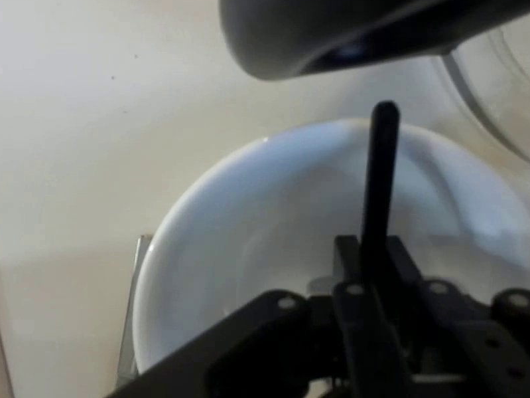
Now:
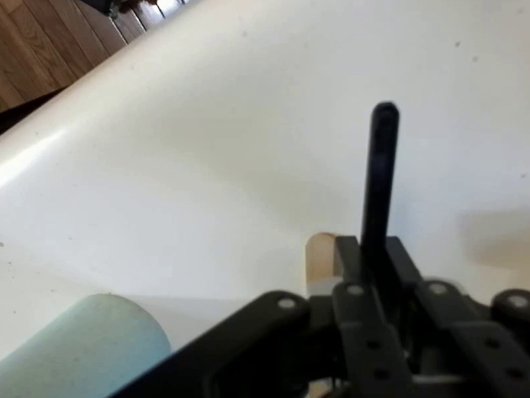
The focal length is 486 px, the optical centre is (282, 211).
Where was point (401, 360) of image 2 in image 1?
on the gripper
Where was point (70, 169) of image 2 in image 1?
out of view
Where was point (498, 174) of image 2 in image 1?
[91, 77]
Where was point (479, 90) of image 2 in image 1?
out of view
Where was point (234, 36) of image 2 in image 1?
out of view
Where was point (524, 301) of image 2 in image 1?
on the gripper
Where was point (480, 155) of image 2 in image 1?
[68, 59]
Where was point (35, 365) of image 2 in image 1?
out of view
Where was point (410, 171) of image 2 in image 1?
[8, 88]
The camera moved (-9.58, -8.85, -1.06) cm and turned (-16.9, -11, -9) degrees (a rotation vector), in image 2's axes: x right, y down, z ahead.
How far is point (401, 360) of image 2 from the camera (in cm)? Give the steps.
Same point in image 1: it moves with the camera, so can't triangulate
Depth by eye ≈ 9.3 cm
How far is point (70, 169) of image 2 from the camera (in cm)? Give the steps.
Same point in image 1: out of view, so can't triangulate
Depth by eye ≈ 20.1 cm
